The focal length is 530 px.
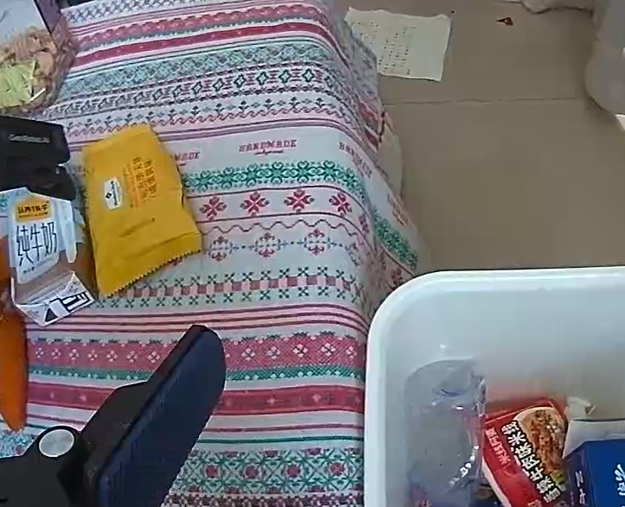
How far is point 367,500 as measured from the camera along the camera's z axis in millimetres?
238

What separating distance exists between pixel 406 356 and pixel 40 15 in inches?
15.97

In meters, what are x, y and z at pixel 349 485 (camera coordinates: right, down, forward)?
(0.013, 0.115, 0.247)

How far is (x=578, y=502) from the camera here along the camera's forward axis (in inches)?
13.49

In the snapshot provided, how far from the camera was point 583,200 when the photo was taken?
594mm

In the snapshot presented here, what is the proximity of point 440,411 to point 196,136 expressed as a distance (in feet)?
0.87

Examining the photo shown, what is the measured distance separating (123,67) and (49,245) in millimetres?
193

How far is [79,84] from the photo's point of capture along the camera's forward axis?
1.438 feet

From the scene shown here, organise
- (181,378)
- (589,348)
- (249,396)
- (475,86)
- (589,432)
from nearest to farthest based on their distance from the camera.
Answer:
(181,378) → (249,396) → (589,348) → (589,432) → (475,86)

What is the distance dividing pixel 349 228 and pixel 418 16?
644mm

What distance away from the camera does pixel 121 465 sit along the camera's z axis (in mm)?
77

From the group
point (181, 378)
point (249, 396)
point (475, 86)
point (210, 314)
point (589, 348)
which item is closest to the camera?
point (181, 378)

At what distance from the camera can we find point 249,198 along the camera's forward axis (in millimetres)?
340

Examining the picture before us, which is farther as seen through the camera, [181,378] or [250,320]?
[250,320]

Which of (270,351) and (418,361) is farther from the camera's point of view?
(418,361)

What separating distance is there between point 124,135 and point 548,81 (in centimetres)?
61.3

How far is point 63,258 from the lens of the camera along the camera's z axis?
12.12 inches

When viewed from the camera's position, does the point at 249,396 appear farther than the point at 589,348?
No

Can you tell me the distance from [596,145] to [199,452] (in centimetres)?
62.4

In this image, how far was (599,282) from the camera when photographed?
0.899ft

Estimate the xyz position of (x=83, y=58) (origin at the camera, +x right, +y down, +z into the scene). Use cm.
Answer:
(-23.1, -17.4, 45.7)

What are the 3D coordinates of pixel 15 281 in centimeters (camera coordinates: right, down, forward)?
(-19.1, 2.3, 30.1)

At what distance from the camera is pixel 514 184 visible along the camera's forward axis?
0.62 m
